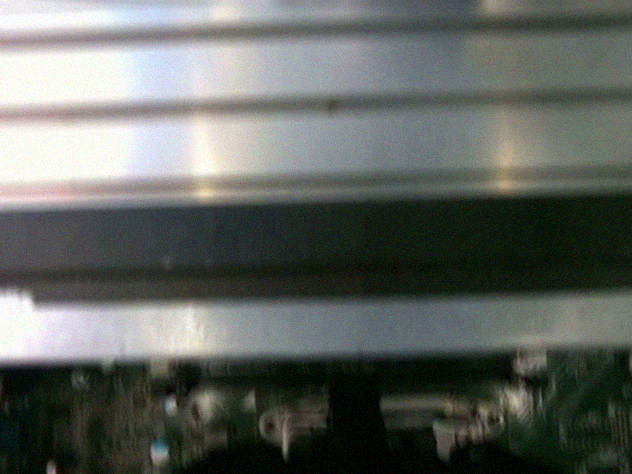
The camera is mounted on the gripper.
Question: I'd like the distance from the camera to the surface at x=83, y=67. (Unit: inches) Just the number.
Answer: 9.4

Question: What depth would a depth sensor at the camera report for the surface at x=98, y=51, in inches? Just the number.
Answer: 9.5

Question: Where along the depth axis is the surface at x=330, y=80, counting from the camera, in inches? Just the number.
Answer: 9.3

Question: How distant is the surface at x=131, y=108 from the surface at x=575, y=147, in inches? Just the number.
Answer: 8.8

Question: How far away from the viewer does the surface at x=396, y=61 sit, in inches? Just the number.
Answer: 9.2

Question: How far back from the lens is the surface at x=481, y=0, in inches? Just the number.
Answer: 9.2

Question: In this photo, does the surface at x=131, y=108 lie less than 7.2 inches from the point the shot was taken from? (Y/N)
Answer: N

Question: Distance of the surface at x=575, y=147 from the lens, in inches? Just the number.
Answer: 9.1

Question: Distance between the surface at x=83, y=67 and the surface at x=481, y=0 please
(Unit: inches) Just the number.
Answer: 8.1

